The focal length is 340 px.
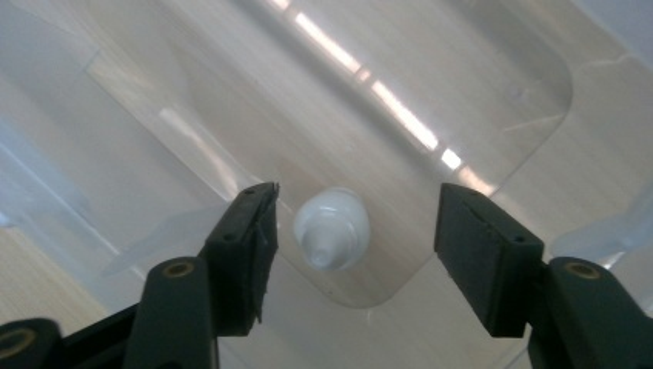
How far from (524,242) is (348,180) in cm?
11.8

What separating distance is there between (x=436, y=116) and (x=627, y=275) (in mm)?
134

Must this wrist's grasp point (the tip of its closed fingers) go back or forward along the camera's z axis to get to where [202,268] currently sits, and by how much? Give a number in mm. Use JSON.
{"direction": "back", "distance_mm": 45}

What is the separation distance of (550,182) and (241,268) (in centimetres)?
17.6

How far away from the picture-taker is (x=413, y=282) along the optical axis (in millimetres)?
185

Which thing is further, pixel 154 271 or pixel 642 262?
pixel 642 262

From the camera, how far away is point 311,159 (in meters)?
0.184

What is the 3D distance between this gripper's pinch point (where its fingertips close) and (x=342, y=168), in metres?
0.073

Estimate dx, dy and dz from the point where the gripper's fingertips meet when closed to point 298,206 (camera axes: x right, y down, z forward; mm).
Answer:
(-24, 6, 74)

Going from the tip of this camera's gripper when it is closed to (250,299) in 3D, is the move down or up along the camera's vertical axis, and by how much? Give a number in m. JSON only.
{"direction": "down", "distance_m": 0.019}

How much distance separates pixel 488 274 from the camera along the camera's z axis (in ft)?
0.249

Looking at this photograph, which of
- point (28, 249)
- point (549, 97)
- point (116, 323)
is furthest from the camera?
point (28, 249)

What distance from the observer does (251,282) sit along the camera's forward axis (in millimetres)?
75

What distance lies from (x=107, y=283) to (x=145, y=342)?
0.182 metres

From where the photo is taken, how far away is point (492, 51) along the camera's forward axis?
17.6cm

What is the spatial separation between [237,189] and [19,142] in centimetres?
13.3

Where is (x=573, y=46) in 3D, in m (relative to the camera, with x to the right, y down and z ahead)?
(0.129, -0.072, 0.173)

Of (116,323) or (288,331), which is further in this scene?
(288,331)

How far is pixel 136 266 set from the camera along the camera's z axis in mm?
194

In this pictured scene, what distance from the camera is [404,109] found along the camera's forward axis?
0.591ft

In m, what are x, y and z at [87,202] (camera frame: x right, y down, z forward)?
(-0.139, 0.011, 0.194)

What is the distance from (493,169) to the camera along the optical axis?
7.06 inches

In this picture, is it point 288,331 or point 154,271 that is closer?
point 154,271

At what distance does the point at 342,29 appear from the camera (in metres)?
0.180

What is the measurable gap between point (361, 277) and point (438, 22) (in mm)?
144

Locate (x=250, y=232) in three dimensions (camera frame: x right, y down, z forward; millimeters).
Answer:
(-17, 11, 77)

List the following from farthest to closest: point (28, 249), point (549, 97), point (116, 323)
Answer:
point (28, 249) → point (549, 97) → point (116, 323)
